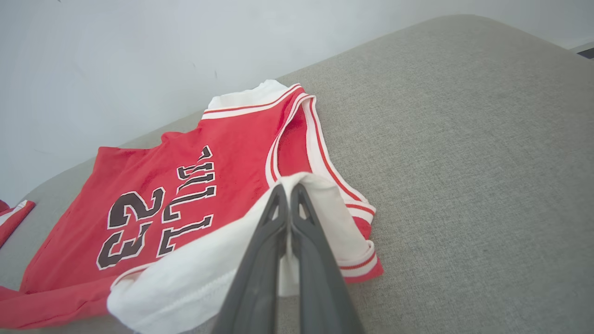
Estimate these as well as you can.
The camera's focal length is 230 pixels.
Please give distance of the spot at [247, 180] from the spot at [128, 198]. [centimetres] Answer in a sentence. distance from the spot at [247, 180] to the spot at [128, 198] is roughly 17.2 cm
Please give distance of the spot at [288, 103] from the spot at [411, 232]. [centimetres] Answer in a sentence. distance from the spot at [288, 103] to the spot at [411, 232] is roughly 20.9 cm
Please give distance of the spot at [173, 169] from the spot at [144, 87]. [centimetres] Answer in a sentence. distance from the spot at [173, 169] to the spot at [144, 87] is roughly 36.2 cm
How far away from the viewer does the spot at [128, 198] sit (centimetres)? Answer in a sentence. The estimated depth of the spot at [128, 198] from the camera is 28.3 cm.
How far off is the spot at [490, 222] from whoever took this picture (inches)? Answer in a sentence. The range from the camera to the spot at [490, 222] is 6.0 in.
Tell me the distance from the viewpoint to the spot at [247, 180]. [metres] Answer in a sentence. The camera is separated from the spot at [247, 180] by 0.236 m.
